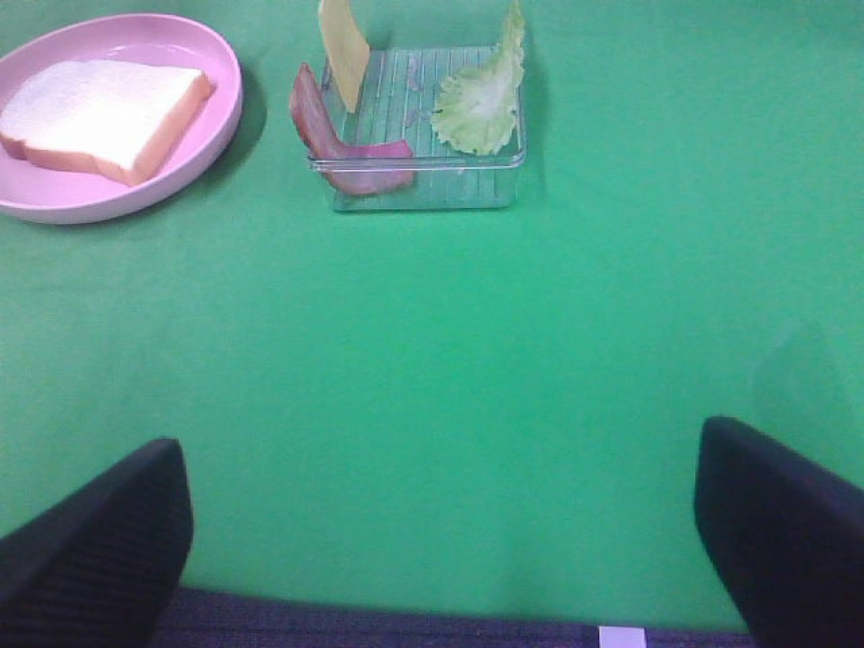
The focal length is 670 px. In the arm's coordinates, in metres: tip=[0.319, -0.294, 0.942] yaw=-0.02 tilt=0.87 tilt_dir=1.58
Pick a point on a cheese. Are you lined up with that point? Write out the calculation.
Cheese: at (346, 46)
Spot straight below the gripper: (431, 597)
Offset right in the picture ≈ -0.063 m
Offset up in the picture ≈ 0.375 m
Picture right, in the arm's axes = (cos(yaw), sin(yaw)) = (cos(-0.02), sin(-0.02)) = (1.000, -0.020)
Picture up, in the arm's axes = (-sin(yaw), cos(yaw)) = (0.020, 1.000)
Move = offset right * picture right + offset up * picture up = -0.063 * (1.000, -0.020) + 0.375 * (0.020, 1.000) = (-0.056, 0.376) m
New position = tip + move = (0.319, -0.294) + (-0.056, 0.376) = (0.263, 0.082) m
Length of the move = sqrt((-0.056)^2 + 0.376^2) = 0.380 m
Lined up (within 0.02 m)? 0.380 >= 0.02, so no
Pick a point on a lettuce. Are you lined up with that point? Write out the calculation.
Lettuce: at (475, 104)
Spot straight below the gripper: (431, 597)
Offset right in the picture ≈ 0.032 m
Offset up in the picture ≈ 0.330 m
Picture right, in the arm's axes = (cos(yaw), sin(yaw)) = (cos(-0.02), sin(-0.02)) = (1.000, -0.020)
Picture up, in the arm's axes = (-sin(yaw), cos(yaw)) = (0.020, 1.000)
Move = offset right * picture right + offset up * picture up = 0.032 * (1.000, -0.020) + 0.330 * (0.020, 1.000) = (0.039, 0.329) m
New position = tip + move = (0.319, -0.294) + (0.039, 0.329) = (0.358, 0.035) m
Length of the move = sqrt(0.039^2 + 0.329^2) = 0.331 m
Lined up (within 0.02 m)? 0.331 >= 0.02, so no
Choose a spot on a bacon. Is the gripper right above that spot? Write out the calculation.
Bacon: at (307, 107)
Spot straight below the gripper: (431, 597)
Offset right in the picture ≈ -0.072 m
Offset up in the picture ≈ 0.260 m
Picture right, in the arm's axes = (cos(yaw), sin(yaw)) = (cos(-0.02), sin(-0.02)) = (1.000, -0.020)
Picture up, in the arm's axes = (-sin(yaw), cos(yaw)) = (0.020, 1.000)
Move = offset right * picture right + offset up * picture up = -0.072 * (1.000, -0.020) + 0.260 * (0.020, 1.000) = (-0.067, 0.261) m
New position = tip + move = (0.319, -0.294) + (-0.067, 0.261) = (0.252, -0.033) m
Length of the move = sqrt((-0.067)^2 + 0.261^2) = 0.269 m
Lined up (within 0.02 m)? 0.269 >= 0.02, so no
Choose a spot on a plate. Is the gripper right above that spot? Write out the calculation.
Plate: at (37, 195)
Spot straight below the gripper: (431, 597)
Offset right in the picture ≈ -0.268 m
Offset up in the picture ≈ 0.257 m
Picture right, in the arm's axes = (cos(yaw), sin(yaw)) = (cos(-0.02), sin(-0.02)) = (1.000, -0.020)
Picture up, in the arm's axes = (-sin(yaw), cos(yaw)) = (0.020, 1.000)
Move = offset right * picture right + offset up * picture up = -0.268 * (1.000, -0.020) + 0.257 * (0.020, 1.000) = (-0.263, 0.262) m
New position = tip + move = (0.319, -0.294) + (-0.263, 0.262) = (0.056, -0.032) m
Length of the move = sqrt((-0.263)^2 + 0.262^2) = 0.371 m
Lined up (within 0.02 m)? 0.371 >= 0.02, so no
